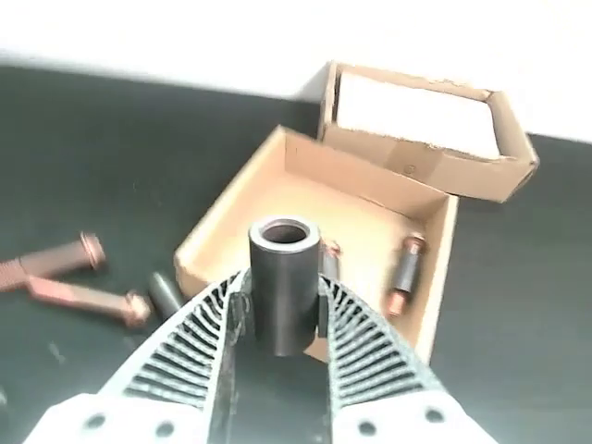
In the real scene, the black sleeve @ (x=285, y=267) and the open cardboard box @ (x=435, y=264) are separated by 0.206 meters, point to point.
